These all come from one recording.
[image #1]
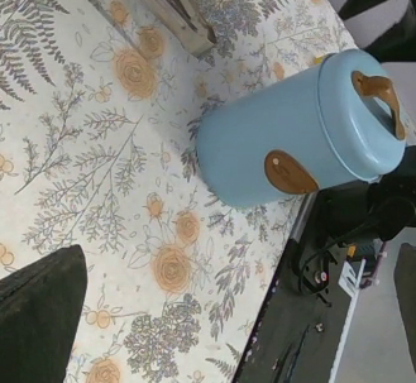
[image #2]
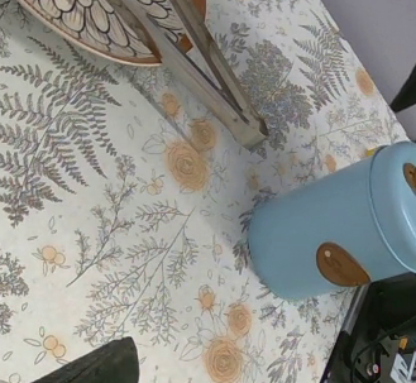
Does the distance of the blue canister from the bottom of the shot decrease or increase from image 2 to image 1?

increase

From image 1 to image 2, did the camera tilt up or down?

up

